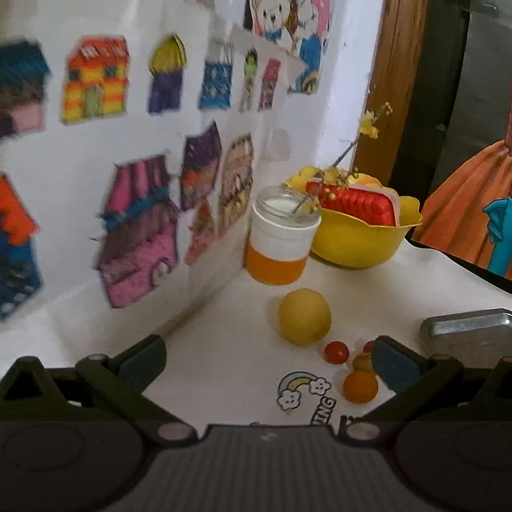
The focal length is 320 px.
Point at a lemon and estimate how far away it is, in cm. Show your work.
Pixel: (303, 312)
Edges: (305, 288), (305, 345)
Apparent size = 345 - 288 = 57 px
Real size ≈ 5.7 cm
Distance = focal length · real size / apparent size = 320 · 5.7 / 57 = 32.0 cm
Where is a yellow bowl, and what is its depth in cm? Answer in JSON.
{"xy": [344, 240], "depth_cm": 41.6}
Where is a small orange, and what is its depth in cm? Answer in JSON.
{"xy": [361, 387], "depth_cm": 26.5}
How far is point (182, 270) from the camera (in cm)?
27.1
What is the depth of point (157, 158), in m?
0.196
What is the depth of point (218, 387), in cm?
26.7
